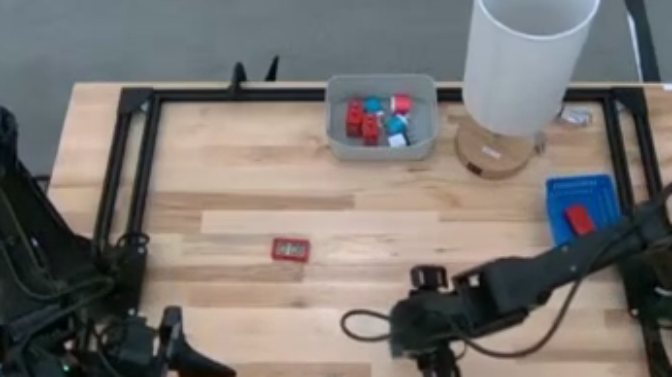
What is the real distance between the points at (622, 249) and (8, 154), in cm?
71.5
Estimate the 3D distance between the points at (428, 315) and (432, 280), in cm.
17.0
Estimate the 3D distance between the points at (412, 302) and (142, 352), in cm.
31.5
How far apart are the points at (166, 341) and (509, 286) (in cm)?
41.3
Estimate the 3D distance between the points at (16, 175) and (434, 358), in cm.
60.7
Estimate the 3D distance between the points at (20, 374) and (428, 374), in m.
0.49
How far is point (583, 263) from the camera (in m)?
0.69
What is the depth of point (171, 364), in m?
0.72
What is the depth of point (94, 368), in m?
0.67
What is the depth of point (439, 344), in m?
0.87
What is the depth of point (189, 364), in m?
0.72
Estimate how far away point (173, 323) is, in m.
0.72
